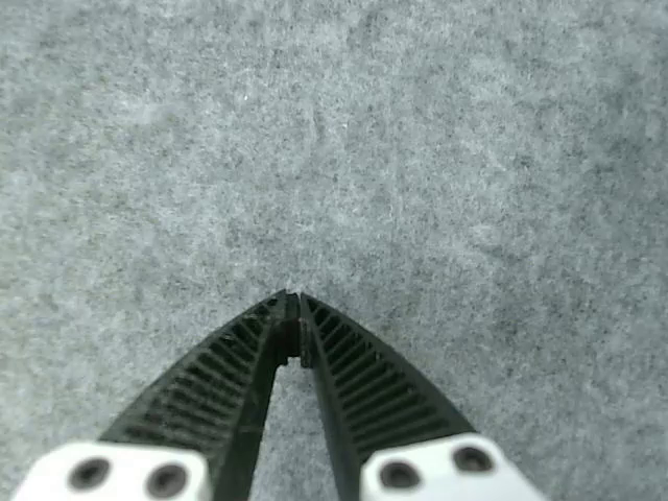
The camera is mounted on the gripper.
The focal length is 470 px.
Is it more than 200 millimeters from the camera to the spot at (600, 385)?
no
Is it more than 60 millimeters from the camera to the spot at (329, 384)?
yes
Is it more than 60 millimeters from the camera to the spot at (55, 46)?
yes
Is it more than 200 millimeters from the camera to the spot at (111, 442)?
no
Is it more than 300 millimeters from the camera to the spot at (243, 331)?
no
Is it more than 280 millimeters from the camera to the spot at (467, 321)?
no
So how far away from us is the spot at (253, 167) in this picture, in mm?
The spot at (253, 167) sits 141 millimeters from the camera.
